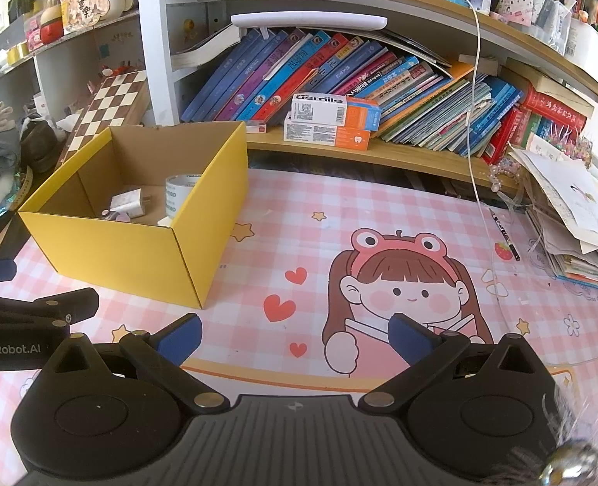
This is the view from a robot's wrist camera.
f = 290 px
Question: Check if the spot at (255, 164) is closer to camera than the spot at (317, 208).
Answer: no

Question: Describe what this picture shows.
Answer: A black robotic gripper faces a desk covered by a pink checked mat with a cartoon girl on it, with an open box on the left and a shelf of books behind.

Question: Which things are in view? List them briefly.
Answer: A yellow box, books on a shelf, small orange-and-white boxes, a checkered board, a stack of papers, a pen, a pink cartoon mat and a black gripper.

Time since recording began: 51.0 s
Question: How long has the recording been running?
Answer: 51.0 seconds

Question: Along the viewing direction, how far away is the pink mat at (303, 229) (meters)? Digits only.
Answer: 0.384

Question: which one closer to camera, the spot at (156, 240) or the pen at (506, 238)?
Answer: spot at (156, 240)

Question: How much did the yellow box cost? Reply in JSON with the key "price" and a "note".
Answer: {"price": null, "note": "The price can't be told from the photo."}

